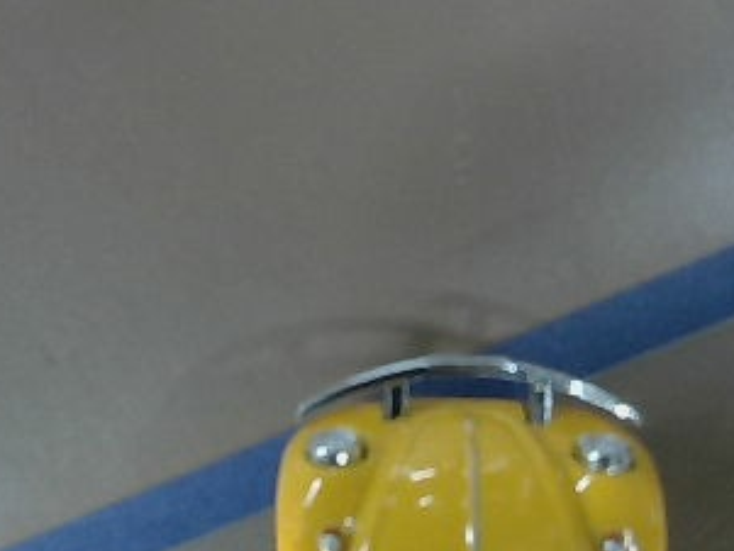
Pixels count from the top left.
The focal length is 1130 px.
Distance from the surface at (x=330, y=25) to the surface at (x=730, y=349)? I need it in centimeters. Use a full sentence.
The distance from the surface at (x=730, y=349) to the surface at (x=330, y=25) is 8.0 cm.
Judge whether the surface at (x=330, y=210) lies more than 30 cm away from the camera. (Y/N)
N
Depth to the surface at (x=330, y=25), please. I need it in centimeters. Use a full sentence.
The distance from the camera to the surface at (x=330, y=25) comes out to 17.1 cm.
